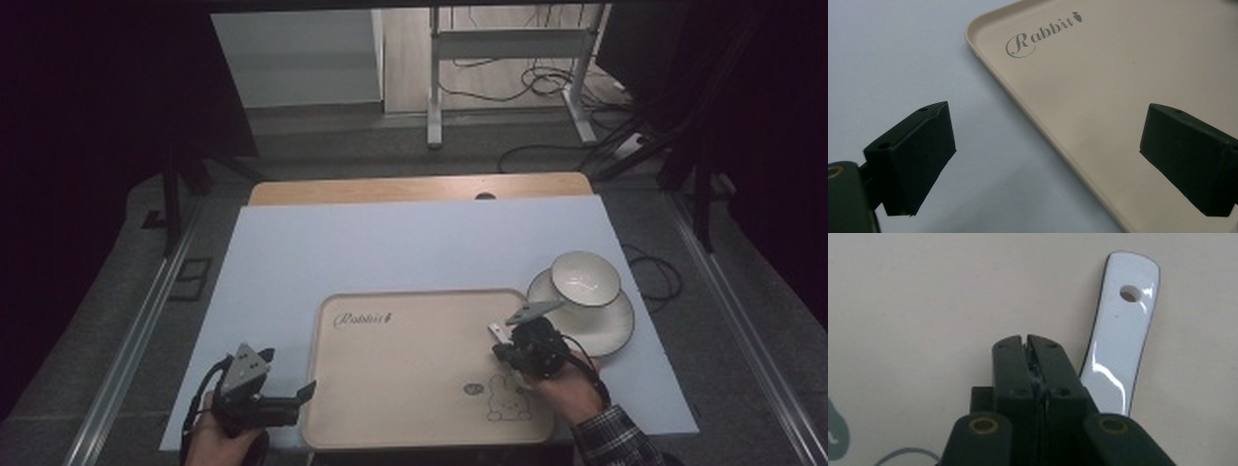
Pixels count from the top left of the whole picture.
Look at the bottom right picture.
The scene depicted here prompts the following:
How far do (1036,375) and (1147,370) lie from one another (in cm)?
4.8

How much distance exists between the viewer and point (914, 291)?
0.425 ft

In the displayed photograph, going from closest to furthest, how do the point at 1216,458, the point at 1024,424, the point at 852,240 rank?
the point at 1024,424 < the point at 1216,458 < the point at 852,240

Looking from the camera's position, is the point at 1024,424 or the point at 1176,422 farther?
the point at 1176,422

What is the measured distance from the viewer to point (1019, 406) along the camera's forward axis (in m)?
0.08

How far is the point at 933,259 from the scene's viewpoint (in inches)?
5.25

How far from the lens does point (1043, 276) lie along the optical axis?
0.13 m

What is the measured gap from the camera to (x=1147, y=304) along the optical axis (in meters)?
0.13

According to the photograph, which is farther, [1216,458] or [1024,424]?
[1216,458]

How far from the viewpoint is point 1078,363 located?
0.12 m

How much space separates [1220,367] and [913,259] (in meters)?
0.11

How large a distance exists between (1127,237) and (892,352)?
0.09m

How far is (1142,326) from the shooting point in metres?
0.12

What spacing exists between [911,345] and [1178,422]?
0.09 meters

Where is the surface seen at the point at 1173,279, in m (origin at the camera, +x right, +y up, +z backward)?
(0.047, 0.024, -0.129)

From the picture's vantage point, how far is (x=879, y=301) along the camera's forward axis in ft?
0.42

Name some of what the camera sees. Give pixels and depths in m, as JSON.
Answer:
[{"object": "white spoon", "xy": [1125, 325], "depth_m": 0.125}]

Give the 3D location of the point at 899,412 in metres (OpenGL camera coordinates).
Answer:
(-0.044, -0.021, -0.116)
